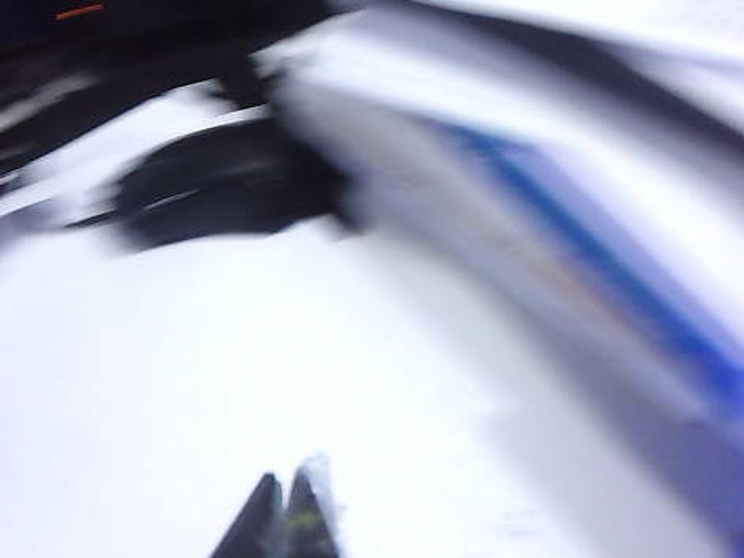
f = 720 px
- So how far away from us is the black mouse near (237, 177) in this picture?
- Approx. 342 millimeters.
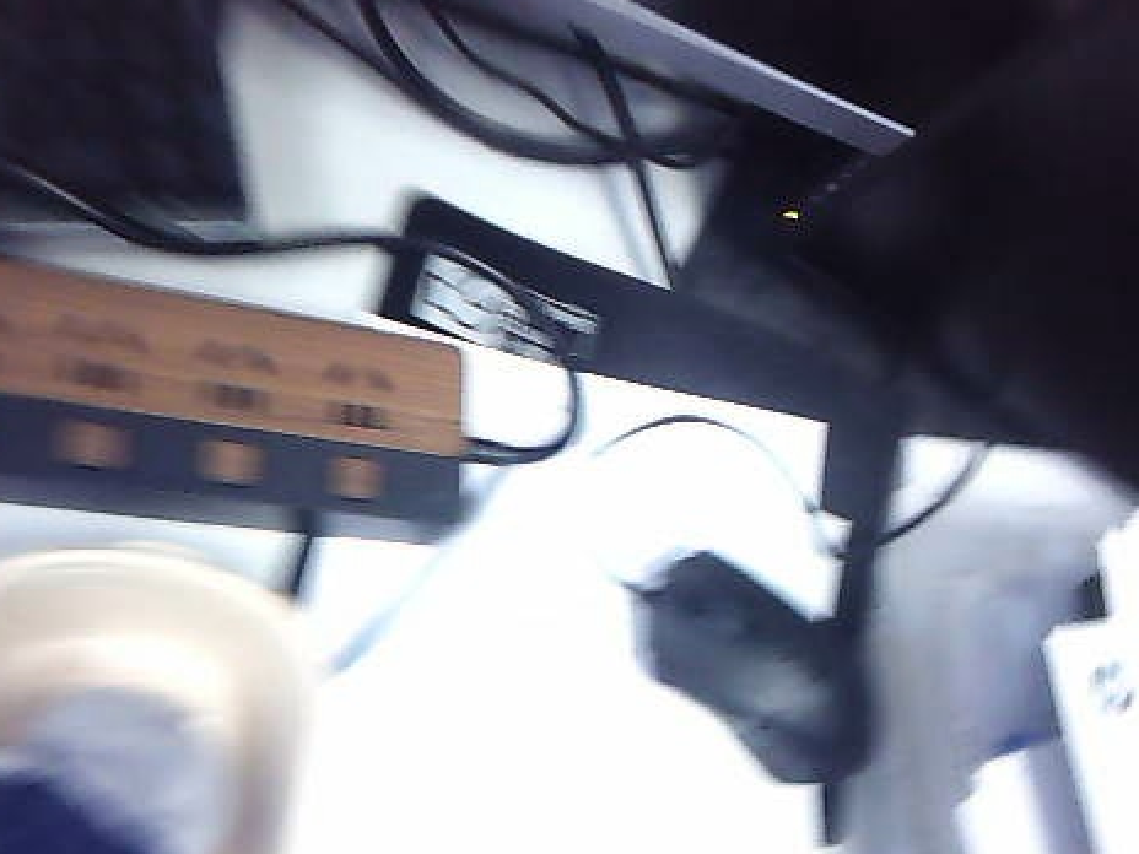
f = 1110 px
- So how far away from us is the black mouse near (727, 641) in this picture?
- Approx. 433 millimeters.
